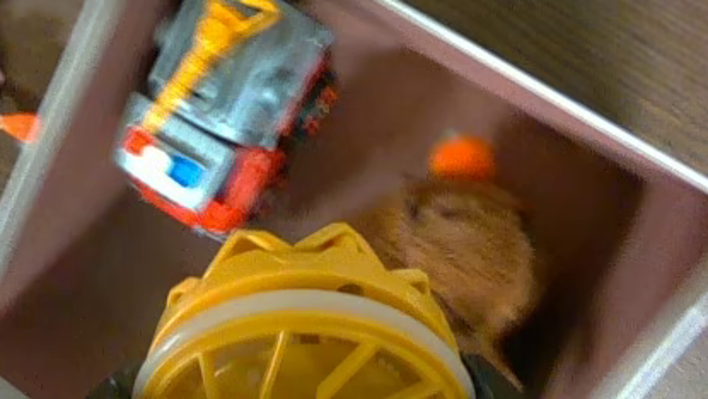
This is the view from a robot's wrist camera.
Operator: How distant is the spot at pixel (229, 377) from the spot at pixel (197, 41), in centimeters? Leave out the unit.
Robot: 13
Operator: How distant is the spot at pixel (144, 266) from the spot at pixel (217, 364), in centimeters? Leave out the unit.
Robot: 21
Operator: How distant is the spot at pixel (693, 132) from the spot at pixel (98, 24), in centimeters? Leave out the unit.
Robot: 23
